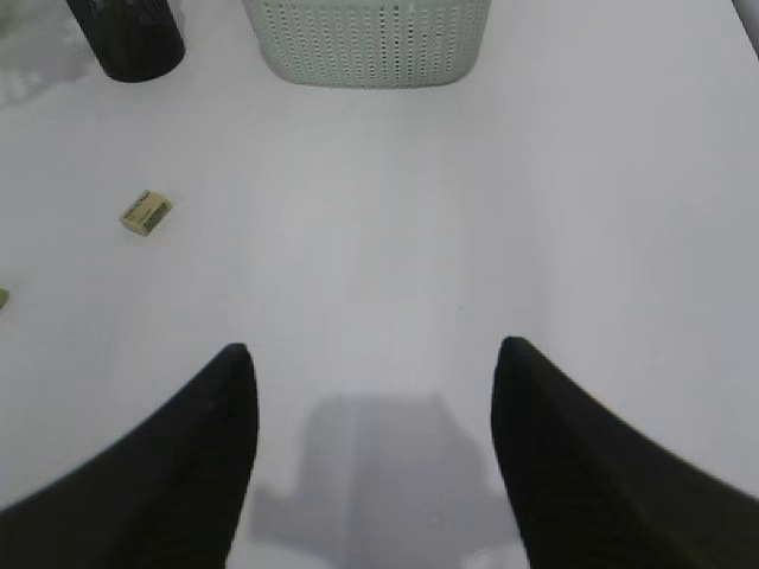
Prompt: sideways + vertical offset from gripper axis to the basket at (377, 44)
In centimeters, please.
Response: 0.8 cm right / 4.0 cm up

Prompt: Left/right offset of the yellow eraser at (151, 206) with respect to the end effector (centimeters)?
Response: 15.8 cm left

Prompt: If the hand keeps moving straight where it points, how far until the fingertips are level with the yellow eraser at (151, 206) (centimeters)?
Response: 30.7 cm

